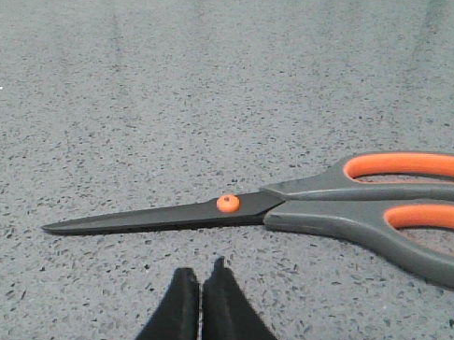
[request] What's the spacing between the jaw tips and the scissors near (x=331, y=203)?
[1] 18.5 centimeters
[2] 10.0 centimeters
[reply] [2] 10.0 centimeters
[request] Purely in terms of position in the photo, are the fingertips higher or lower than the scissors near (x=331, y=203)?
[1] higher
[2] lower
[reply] [2] lower
